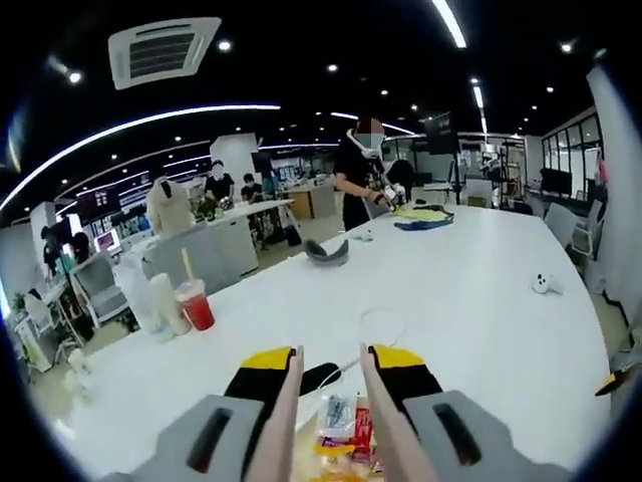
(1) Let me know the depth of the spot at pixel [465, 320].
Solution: 39.3 centimetres
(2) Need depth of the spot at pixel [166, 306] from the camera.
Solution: 42.4 centimetres
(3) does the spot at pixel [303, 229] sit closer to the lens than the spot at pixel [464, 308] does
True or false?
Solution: false
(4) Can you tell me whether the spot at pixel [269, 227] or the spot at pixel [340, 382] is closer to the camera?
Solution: the spot at pixel [340, 382]
